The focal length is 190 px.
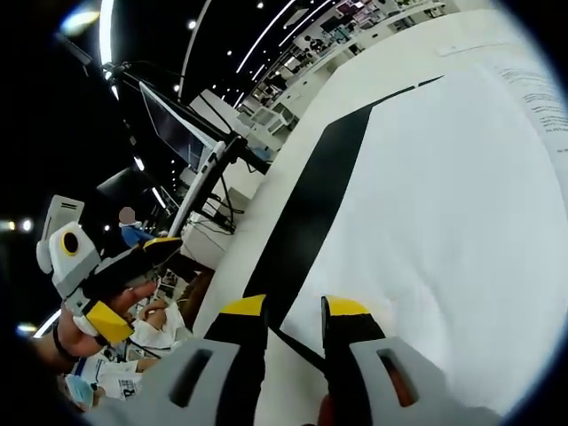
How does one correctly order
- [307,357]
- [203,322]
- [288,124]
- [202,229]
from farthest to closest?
[288,124], [202,229], [203,322], [307,357]

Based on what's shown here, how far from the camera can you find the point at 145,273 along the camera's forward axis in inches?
6.22

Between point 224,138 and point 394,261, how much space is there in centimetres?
49.1

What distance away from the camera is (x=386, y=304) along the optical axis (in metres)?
0.09

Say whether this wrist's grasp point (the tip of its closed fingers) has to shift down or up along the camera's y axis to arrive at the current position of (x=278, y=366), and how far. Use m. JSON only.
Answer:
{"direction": "down", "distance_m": 0.059}

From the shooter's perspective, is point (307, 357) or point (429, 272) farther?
point (307, 357)

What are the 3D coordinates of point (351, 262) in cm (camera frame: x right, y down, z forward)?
(4.3, 3.1, 12.4)

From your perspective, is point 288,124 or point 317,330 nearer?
point 317,330

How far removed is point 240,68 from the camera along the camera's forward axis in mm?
4002

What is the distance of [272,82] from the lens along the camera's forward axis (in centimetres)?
389.5

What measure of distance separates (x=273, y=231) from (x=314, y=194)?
76 millimetres

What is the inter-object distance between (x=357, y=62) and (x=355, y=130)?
0.56m

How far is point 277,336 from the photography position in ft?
0.46

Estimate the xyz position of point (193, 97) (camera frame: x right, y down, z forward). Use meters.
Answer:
(-2.513, -3.123, 3.651)

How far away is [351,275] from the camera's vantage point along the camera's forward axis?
11.8 cm

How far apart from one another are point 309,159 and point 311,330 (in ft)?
0.82

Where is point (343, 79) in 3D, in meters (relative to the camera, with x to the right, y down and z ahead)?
(0.166, -0.435, 0.456)

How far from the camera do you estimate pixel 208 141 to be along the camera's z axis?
0.31 metres

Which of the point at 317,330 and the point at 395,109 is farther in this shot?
the point at 395,109

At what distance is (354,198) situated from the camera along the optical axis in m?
0.16

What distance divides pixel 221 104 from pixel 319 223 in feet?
16.06

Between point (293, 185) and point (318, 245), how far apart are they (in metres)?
0.14

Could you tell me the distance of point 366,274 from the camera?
0.11m

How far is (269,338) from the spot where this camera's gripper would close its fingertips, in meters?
0.06

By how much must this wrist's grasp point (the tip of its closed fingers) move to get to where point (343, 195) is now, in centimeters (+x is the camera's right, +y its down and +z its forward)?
(4.6, -8.3, 4.8)

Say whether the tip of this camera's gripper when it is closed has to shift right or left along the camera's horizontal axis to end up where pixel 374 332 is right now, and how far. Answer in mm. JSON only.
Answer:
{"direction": "right", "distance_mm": 36}

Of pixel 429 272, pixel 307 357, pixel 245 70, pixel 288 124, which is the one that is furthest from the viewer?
pixel 245 70
